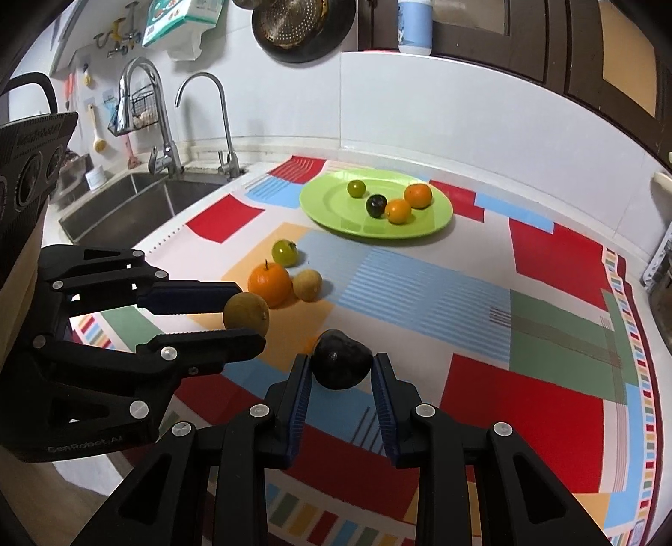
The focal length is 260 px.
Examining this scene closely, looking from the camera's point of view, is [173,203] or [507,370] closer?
[507,370]

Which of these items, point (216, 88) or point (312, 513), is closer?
point (312, 513)

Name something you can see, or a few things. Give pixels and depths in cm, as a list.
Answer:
- sink [123, 206]: 52.4 cm

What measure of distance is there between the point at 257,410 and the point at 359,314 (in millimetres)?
161

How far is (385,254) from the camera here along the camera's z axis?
292 mm

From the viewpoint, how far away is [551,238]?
324 mm

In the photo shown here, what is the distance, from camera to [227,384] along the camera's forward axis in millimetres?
176

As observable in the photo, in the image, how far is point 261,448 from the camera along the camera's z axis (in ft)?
0.20

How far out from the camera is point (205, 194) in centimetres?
51.7

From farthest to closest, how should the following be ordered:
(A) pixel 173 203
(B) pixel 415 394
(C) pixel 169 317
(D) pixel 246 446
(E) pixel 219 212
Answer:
1. (A) pixel 173 203
2. (E) pixel 219 212
3. (C) pixel 169 317
4. (B) pixel 415 394
5. (D) pixel 246 446

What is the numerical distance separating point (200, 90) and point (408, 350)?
0.78m

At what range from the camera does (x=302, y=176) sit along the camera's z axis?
47.0 centimetres

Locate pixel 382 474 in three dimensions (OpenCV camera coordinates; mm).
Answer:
(29, 125, 127)

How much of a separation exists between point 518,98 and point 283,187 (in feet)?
1.41

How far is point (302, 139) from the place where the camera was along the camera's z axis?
1.677 ft

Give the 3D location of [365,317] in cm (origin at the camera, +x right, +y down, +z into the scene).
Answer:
(2.5, 3.8, 22.5)

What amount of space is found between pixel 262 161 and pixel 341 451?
60.0 centimetres

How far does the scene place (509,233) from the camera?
0.34 meters
